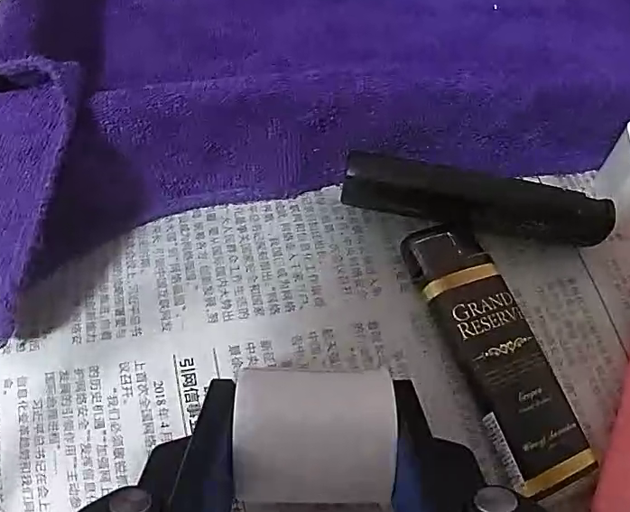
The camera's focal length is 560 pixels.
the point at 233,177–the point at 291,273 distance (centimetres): 3
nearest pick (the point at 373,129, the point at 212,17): point at 373,129
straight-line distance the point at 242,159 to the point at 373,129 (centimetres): 4
